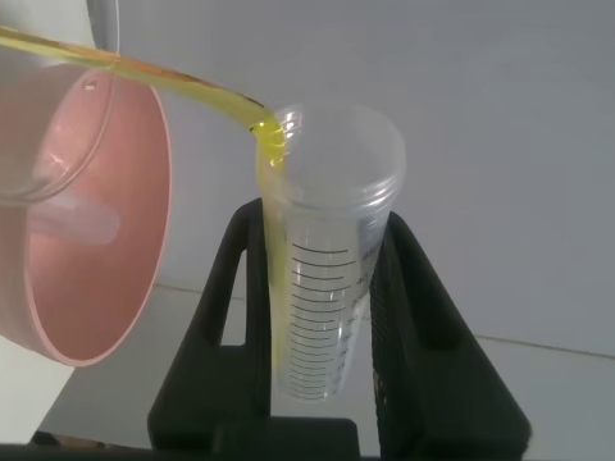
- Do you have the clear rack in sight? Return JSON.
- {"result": false}
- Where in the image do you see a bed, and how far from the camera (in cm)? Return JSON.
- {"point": null, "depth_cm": null}
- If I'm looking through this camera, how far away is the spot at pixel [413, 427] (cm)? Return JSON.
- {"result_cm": 6.9}
